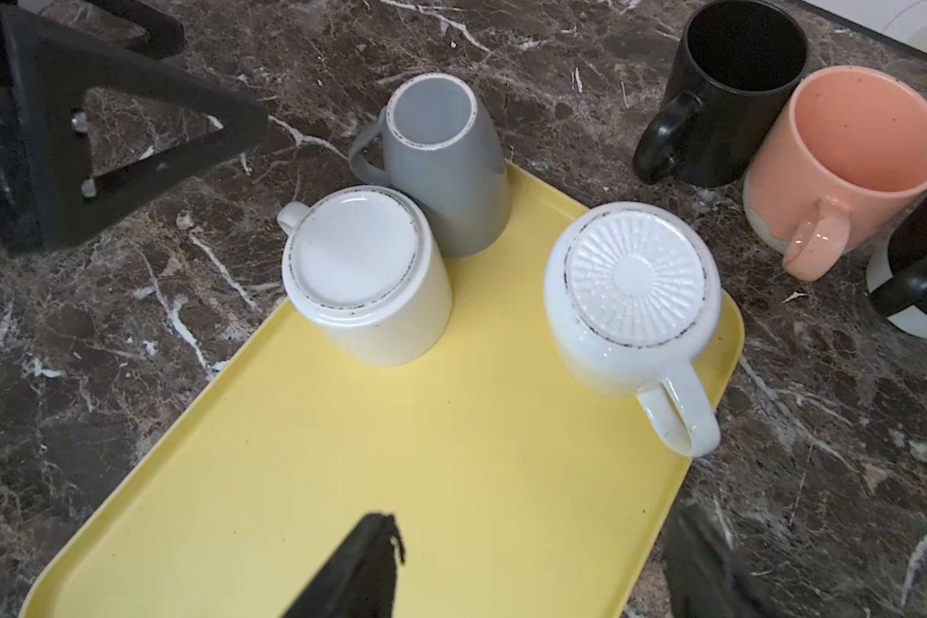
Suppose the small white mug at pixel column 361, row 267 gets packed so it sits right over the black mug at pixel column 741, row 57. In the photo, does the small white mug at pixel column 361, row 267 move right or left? right
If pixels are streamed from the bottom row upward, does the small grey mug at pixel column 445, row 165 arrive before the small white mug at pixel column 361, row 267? no
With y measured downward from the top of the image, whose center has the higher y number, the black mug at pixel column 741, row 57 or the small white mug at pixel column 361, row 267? the small white mug
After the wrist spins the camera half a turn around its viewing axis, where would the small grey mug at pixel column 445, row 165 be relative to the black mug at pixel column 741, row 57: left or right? right
